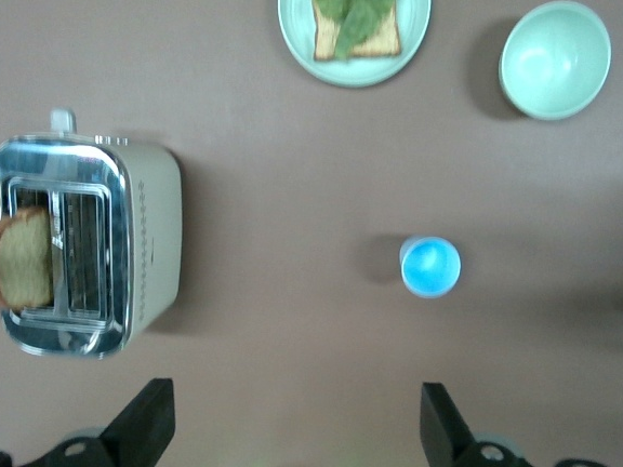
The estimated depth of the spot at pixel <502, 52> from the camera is 53.2 centimeters.
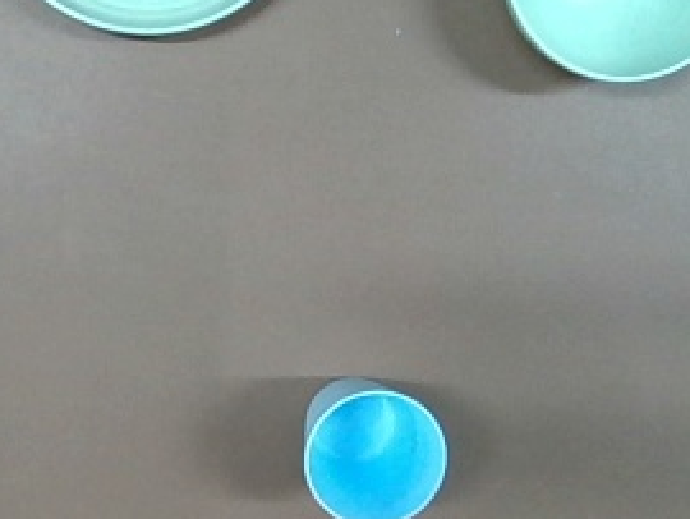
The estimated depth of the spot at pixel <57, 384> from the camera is 59.2 centimeters.
